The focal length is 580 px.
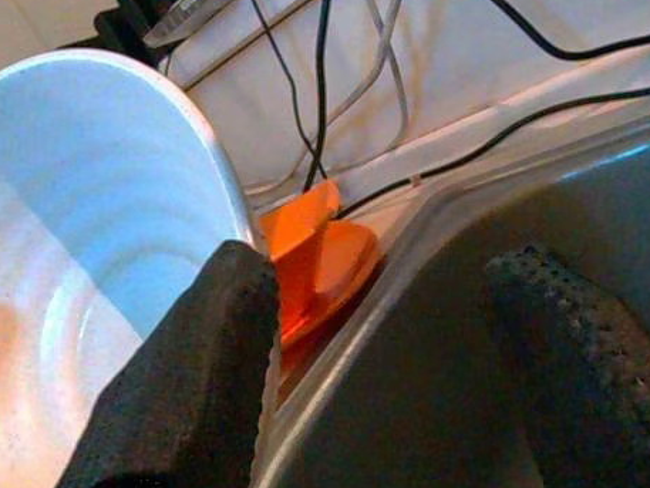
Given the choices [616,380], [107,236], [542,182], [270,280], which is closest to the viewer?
[616,380]

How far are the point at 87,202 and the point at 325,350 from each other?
0.585ft

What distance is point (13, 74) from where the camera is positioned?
0.547ft

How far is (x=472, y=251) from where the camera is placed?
1.301ft

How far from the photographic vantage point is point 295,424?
11.20 inches

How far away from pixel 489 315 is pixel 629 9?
0.392 meters

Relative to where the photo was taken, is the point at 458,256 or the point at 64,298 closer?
the point at 64,298

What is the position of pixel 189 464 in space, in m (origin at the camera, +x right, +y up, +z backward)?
(-0.014, -0.023, -0.061)

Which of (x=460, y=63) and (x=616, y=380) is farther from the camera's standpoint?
(x=460, y=63)

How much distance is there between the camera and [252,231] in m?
0.118

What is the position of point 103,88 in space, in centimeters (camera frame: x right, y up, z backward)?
(-6.0, 4.2, -15.4)

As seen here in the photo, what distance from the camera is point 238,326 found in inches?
3.11

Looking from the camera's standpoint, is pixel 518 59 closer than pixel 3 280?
No

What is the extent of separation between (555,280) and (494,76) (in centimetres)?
42.6

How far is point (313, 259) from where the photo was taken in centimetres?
36.4

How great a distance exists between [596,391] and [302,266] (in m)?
0.290

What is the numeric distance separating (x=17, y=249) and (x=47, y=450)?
68 mm

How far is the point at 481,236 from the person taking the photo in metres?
0.398

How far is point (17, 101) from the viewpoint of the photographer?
173mm

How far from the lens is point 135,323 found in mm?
190

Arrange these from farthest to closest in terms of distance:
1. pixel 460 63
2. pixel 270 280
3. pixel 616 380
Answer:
pixel 460 63 > pixel 270 280 > pixel 616 380

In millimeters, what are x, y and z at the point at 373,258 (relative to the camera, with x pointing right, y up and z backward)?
(34, -10, -400)

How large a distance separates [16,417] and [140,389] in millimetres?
148
